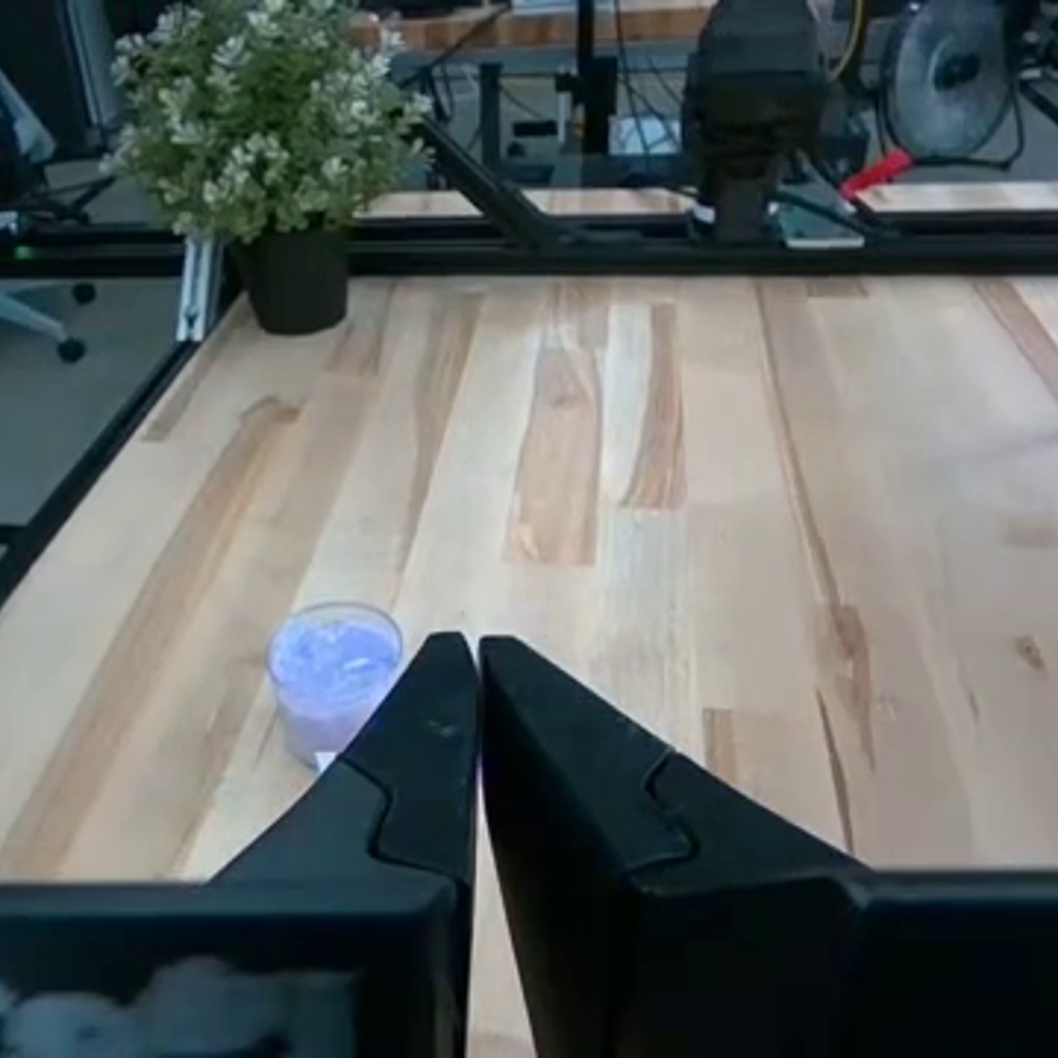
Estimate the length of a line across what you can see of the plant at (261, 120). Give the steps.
Actual size ≈ 16.7 cm
Edges: (133, 120), (415, 120)
Size in pixels = 415 - 133 = 282 px
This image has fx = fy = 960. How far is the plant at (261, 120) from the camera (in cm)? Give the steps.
Distance from the camera = focal length × actual size / size in pixels = 960 × 16.7 / 282 = 56.9 cm
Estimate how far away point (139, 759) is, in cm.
37.4
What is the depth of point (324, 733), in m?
0.347
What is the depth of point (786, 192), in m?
0.681
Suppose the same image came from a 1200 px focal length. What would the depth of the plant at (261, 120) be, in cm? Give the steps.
Distance from the camera = focal length × actual size / size in pixels = 1200 × 16.7 / 282 = 71.1 cm
